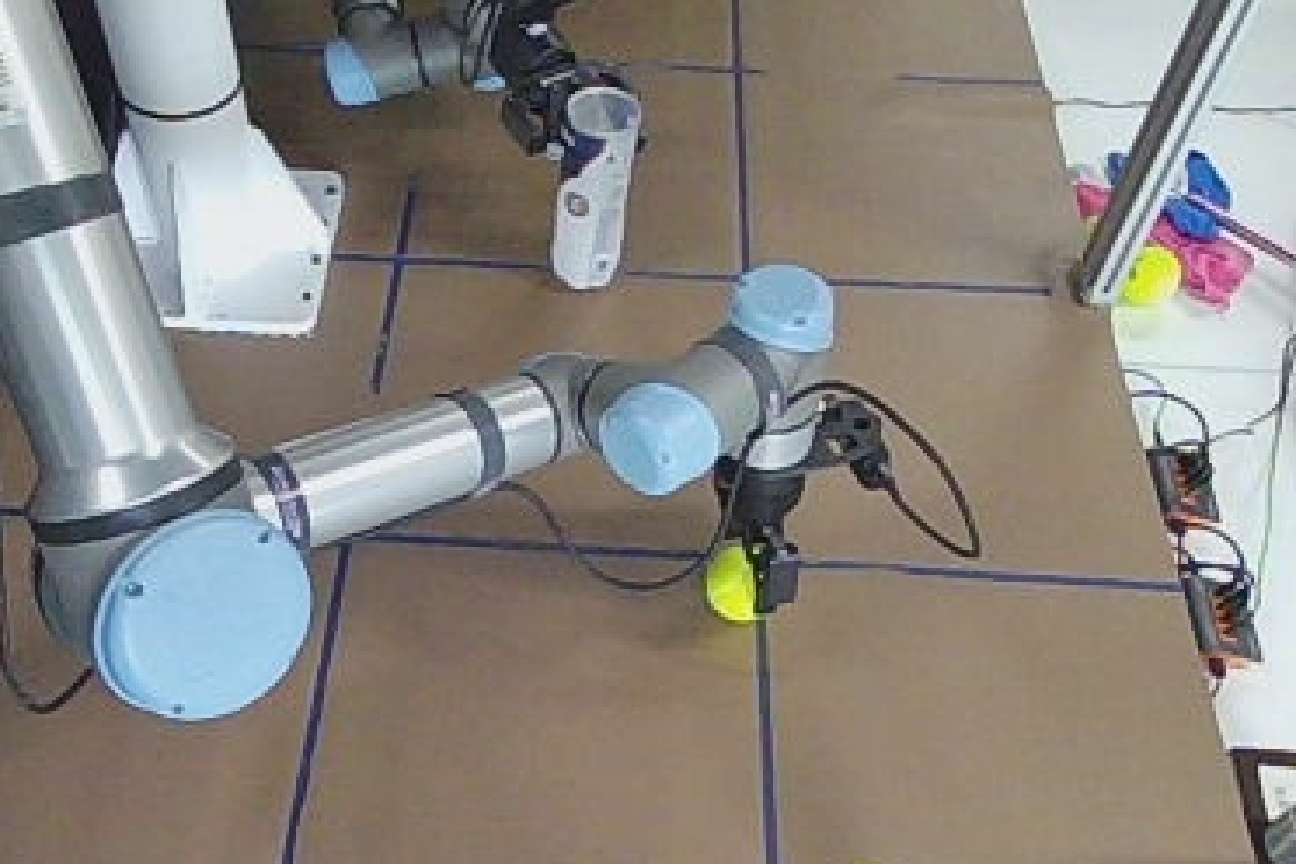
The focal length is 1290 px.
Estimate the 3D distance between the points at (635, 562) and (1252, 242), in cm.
100.2
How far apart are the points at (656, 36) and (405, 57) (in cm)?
46.5
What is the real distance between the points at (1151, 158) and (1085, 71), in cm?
69.1
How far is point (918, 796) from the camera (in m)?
1.099
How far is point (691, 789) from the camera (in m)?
1.102
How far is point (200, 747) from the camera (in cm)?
112.1
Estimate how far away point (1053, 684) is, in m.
1.163
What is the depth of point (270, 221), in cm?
141.9
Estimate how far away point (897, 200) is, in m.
1.558
